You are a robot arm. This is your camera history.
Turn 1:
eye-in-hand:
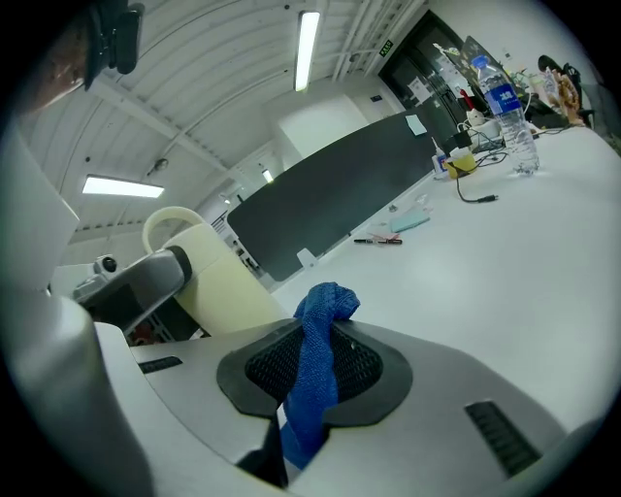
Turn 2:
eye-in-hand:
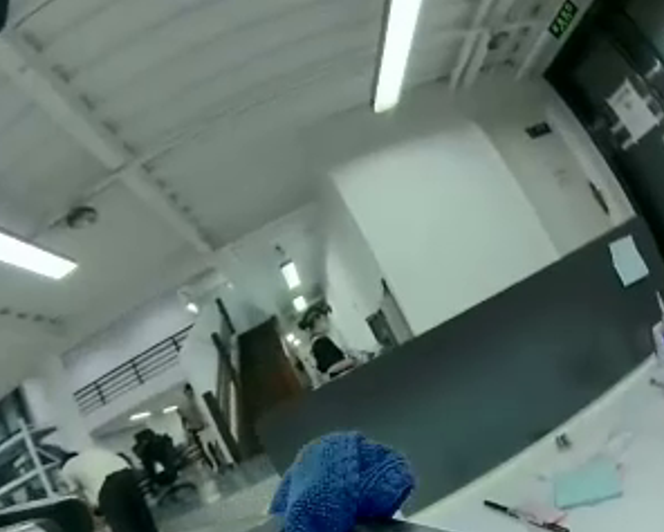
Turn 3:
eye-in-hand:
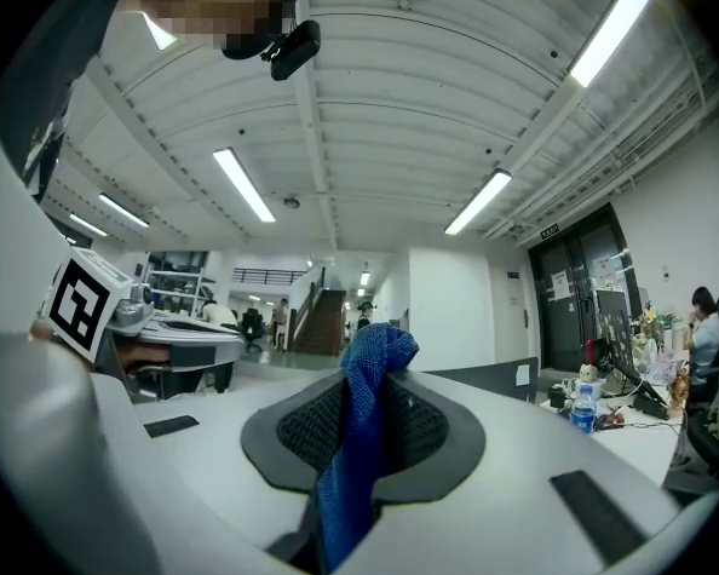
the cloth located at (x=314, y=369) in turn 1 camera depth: 8 centimeters.
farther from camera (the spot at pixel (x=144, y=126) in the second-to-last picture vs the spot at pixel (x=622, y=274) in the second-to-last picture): The spot at pixel (x=144, y=126) in the second-to-last picture.
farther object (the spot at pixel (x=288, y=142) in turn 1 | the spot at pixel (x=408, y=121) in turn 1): The spot at pixel (x=288, y=142) in turn 1.
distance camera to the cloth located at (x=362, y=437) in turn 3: 8 centimeters.
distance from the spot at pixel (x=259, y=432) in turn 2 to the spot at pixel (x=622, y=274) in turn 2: 66 centimeters.
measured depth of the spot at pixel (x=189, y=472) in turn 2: 409 centimeters.
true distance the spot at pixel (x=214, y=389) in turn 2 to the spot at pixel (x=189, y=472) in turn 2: 134 centimeters.
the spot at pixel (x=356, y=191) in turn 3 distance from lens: 225 centimeters.
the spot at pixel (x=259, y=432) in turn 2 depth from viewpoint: 42 centimeters.
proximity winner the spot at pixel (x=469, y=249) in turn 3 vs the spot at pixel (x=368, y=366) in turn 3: The spot at pixel (x=368, y=366) in turn 3.
